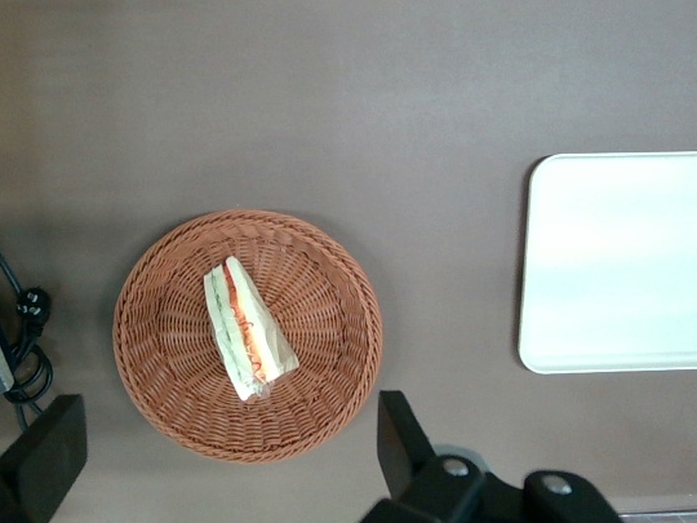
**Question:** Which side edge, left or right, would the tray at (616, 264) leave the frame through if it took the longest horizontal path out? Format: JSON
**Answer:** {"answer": "left"}

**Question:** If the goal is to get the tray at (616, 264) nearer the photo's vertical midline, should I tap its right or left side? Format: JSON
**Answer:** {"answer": "right"}

